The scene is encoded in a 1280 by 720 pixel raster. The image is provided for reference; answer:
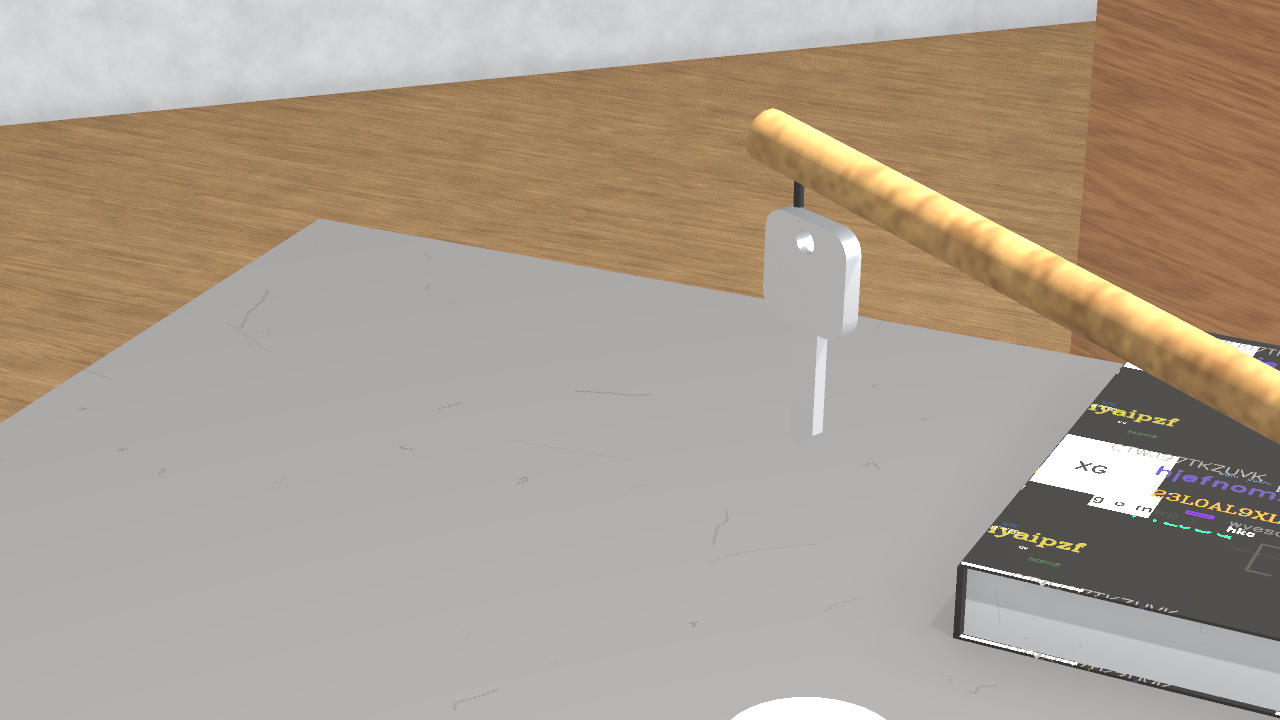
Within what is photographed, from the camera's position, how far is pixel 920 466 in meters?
0.897

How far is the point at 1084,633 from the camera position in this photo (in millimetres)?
776

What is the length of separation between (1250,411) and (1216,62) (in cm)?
197.5

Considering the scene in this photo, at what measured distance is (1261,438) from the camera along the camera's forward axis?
0.860m

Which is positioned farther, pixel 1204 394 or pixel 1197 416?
pixel 1197 416

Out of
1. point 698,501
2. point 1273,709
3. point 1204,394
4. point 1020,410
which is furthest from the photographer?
point 1020,410

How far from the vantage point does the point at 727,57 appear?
4102 millimetres

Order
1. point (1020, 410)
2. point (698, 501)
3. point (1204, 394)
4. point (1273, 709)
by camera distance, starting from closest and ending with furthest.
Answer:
point (1204, 394) → point (1273, 709) → point (698, 501) → point (1020, 410)

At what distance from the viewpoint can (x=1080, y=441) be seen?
0.857 meters

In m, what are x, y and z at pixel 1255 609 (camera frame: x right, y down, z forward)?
(0.173, 0.070, 0.760)

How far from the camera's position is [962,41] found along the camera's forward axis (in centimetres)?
418.0

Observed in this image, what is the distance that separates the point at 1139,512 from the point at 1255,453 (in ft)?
0.194

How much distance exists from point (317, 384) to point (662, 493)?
14.6 cm

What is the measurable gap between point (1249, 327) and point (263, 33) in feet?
6.317

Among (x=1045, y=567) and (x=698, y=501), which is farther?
(x=698, y=501)

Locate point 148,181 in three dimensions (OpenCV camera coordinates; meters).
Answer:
(-0.654, -0.238, 3.603)

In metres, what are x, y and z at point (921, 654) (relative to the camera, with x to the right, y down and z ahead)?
(0.082, 0.085, 0.786)

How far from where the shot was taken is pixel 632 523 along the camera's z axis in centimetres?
85.9

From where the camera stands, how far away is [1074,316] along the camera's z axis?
38.2 cm

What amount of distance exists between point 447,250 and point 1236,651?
1.361 ft

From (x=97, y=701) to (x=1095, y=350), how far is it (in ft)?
5.964

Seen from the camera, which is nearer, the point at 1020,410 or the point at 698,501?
the point at 698,501

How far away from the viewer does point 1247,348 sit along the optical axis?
92.4cm
